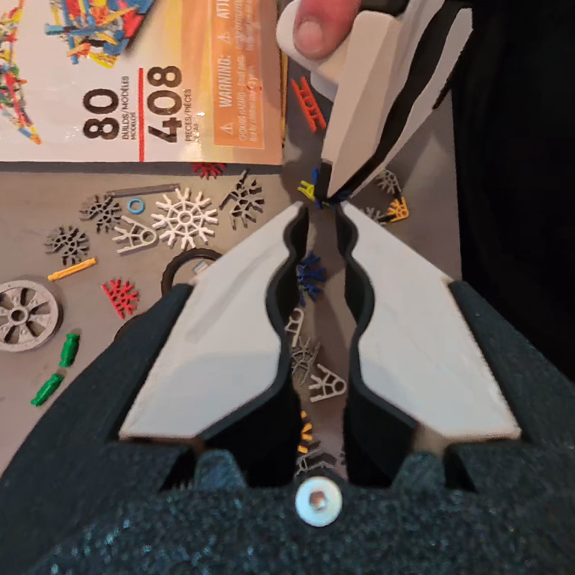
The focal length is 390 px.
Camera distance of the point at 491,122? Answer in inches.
about 10.9 in
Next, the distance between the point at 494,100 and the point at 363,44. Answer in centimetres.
about 21.2 cm
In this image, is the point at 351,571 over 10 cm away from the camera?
no
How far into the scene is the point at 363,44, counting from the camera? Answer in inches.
about 4.7 in
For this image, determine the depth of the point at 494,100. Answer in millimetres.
about 272 mm
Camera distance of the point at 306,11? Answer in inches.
about 5.0 in
